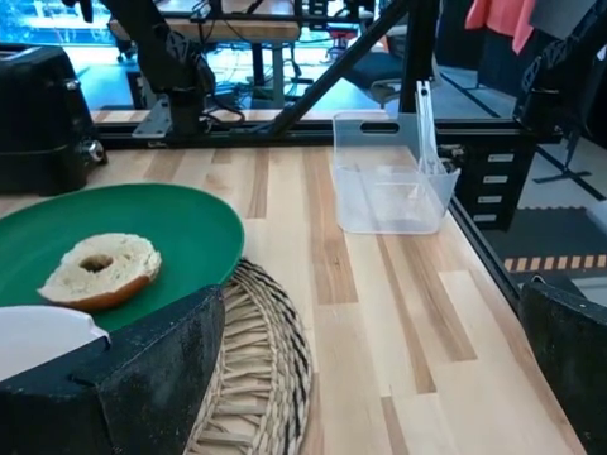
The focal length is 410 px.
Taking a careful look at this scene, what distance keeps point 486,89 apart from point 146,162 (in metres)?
3.833

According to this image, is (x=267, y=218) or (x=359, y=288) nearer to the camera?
(x=359, y=288)

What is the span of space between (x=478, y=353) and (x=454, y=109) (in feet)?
10.826

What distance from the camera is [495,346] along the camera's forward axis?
1.095ft

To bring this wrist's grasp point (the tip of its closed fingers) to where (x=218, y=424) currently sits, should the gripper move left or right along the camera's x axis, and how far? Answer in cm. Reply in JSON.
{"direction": "left", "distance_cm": 7.7}

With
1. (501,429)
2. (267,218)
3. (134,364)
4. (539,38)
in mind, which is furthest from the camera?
(539,38)

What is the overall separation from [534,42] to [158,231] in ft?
11.920

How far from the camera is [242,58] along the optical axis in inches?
140.99

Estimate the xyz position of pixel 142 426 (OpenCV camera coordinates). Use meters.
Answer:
(-0.028, 0.034, 0.072)

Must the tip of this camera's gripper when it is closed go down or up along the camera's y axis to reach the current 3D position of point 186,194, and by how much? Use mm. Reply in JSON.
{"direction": "up", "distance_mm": 58}

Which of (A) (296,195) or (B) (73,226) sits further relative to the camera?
(A) (296,195)

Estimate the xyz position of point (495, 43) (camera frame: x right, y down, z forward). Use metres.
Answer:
(1.702, -1.634, 3.499)

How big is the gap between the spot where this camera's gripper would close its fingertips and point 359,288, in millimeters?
296

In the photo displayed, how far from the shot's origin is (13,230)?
41.5 centimetres

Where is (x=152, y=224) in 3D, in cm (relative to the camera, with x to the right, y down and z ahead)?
(-16.5, -0.3, 46.4)

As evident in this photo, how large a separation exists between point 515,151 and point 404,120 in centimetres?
24.9

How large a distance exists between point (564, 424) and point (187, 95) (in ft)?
2.054

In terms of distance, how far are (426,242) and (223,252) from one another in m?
0.227

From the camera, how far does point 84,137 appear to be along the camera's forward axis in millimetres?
578

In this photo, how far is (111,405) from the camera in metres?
0.064

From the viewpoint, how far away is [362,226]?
0.478 meters

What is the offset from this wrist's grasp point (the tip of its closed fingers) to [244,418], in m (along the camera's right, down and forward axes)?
(-0.059, 0.113, 0.177)

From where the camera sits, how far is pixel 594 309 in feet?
0.270

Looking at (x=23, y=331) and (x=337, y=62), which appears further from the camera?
(x=337, y=62)

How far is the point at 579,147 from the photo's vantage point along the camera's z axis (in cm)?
291.3

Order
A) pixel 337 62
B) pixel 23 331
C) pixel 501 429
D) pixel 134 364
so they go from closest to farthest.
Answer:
pixel 134 364
pixel 23 331
pixel 501 429
pixel 337 62

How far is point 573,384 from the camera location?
82 millimetres
